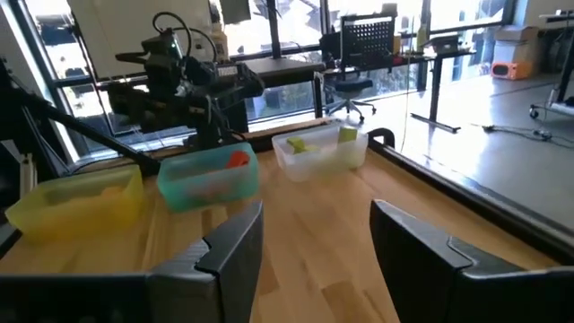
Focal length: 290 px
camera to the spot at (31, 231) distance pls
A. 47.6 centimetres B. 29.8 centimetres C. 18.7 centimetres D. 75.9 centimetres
A. 47.6 centimetres
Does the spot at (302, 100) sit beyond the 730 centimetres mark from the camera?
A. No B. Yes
A. No
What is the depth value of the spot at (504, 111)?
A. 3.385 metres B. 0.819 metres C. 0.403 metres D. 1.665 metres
A. 3.385 metres
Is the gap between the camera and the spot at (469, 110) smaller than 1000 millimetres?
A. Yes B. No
B. No
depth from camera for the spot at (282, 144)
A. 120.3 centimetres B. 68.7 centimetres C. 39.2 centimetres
B. 68.7 centimetres
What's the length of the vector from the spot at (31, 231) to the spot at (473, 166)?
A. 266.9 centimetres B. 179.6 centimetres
A. 266.9 centimetres
